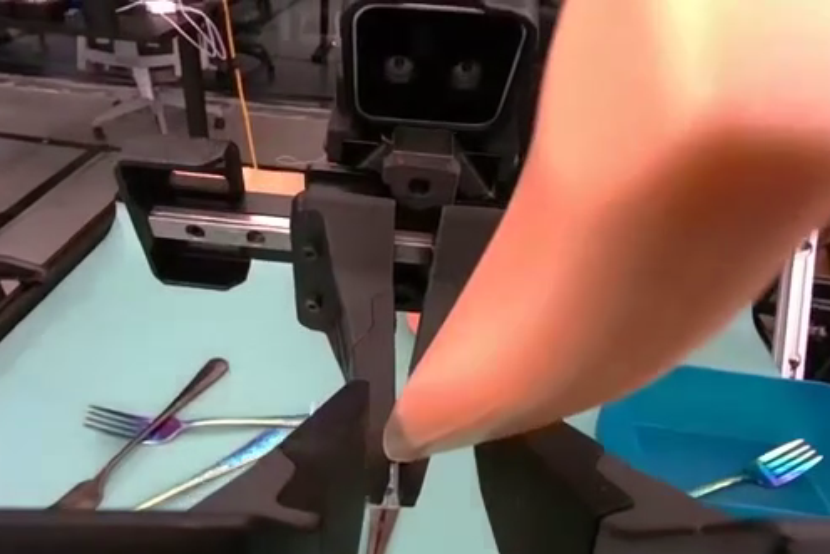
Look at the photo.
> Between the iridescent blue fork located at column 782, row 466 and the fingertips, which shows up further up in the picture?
In the picture, the fingertips appear further up.
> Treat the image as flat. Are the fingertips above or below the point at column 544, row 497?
The fingertips appear above the point at column 544, row 497 in the image.
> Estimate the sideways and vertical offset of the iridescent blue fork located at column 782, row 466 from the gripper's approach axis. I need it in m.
Move 0.301 meters to the right and 0.195 meters down.
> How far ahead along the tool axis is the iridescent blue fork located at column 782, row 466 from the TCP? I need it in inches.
It's 9.6 inches.
